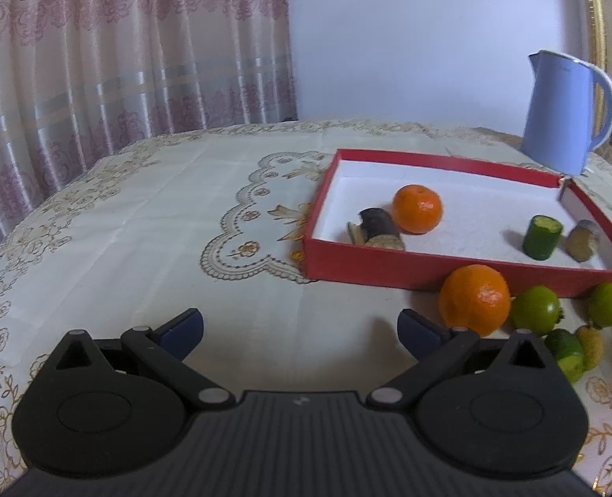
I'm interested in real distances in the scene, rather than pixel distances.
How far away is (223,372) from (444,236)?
0.20m

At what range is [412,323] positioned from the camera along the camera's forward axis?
11.8cm

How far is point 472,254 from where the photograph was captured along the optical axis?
0.21m

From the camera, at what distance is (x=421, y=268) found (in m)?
0.17

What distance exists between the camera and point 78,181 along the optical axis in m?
0.43

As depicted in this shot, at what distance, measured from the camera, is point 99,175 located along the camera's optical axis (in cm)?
43.2

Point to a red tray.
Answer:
(428, 267)

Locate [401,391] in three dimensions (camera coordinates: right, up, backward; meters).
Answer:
(0.023, -0.035, -0.063)

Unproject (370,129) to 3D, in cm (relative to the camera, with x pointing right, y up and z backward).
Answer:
(12.2, 22.2, -51.5)

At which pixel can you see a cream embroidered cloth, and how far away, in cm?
(150, 225), 27.4 cm

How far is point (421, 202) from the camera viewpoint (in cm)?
22.0

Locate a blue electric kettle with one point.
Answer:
(563, 111)

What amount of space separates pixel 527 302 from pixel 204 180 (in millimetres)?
363

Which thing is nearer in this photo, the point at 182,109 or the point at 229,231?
the point at 229,231

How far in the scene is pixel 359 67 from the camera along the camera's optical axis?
3.317 ft

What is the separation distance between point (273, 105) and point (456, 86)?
774 millimetres

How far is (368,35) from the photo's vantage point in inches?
35.89

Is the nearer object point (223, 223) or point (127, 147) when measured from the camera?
point (223, 223)

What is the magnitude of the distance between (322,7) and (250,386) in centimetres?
130.8

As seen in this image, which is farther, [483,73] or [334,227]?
[483,73]

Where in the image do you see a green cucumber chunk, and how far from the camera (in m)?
[541, 237], 0.187 m
